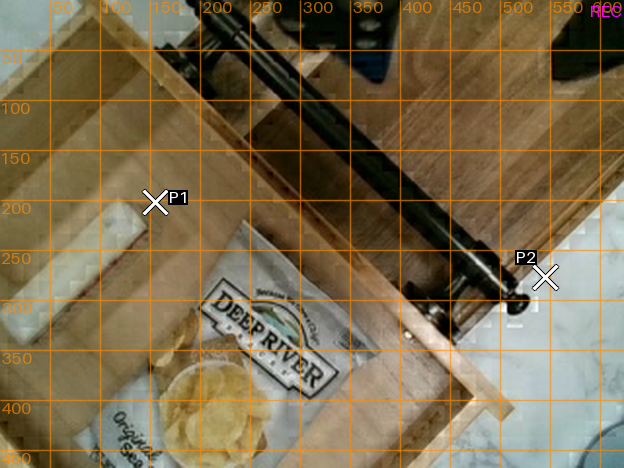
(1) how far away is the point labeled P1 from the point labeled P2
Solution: 29.4 cm.
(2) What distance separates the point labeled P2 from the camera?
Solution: 43.3 cm.
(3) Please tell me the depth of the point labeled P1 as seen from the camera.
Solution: 45.6 cm.
